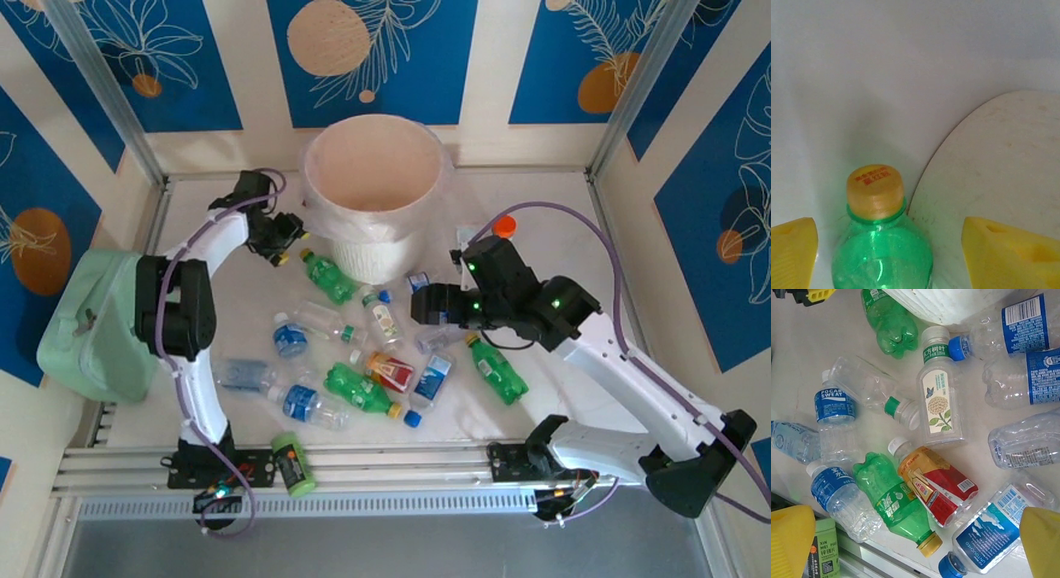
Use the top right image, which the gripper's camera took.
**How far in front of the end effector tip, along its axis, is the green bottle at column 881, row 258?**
18 mm

